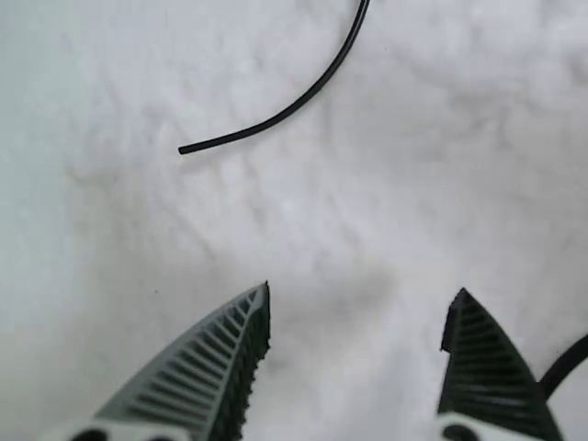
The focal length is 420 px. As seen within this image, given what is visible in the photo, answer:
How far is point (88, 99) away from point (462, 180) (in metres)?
0.142

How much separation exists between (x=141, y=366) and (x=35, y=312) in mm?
50

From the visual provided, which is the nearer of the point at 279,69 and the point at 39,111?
the point at 279,69

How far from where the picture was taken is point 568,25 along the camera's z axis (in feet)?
0.425

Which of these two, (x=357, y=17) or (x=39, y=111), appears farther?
(x=39, y=111)

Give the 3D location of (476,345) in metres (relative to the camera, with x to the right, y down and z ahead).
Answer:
(0.045, 0.030, 0.098)

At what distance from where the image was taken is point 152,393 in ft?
0.287

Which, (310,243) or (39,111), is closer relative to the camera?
(310,243)

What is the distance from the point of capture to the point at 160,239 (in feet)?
0.515

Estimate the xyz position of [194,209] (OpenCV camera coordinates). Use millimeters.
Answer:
(-33, -2, 154)

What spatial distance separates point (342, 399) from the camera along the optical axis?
0.463 ft

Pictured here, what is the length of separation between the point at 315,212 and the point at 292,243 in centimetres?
1.4

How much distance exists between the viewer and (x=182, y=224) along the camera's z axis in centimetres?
15.5

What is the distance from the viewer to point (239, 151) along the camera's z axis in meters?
0.151

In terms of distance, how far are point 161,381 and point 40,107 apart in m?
0.134

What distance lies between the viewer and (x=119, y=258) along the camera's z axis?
160 mm

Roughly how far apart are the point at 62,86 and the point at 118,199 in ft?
0.173

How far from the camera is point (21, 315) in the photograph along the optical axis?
6.68 inches

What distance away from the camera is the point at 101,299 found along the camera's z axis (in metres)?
0.162

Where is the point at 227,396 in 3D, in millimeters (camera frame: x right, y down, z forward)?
(-12, 39, 90)

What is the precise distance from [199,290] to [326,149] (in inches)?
2.70

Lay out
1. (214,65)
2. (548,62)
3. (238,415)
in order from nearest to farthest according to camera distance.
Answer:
(238,415) → (548,62) → (214,65)

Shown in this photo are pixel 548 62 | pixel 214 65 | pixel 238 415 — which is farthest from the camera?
pixel 214 65
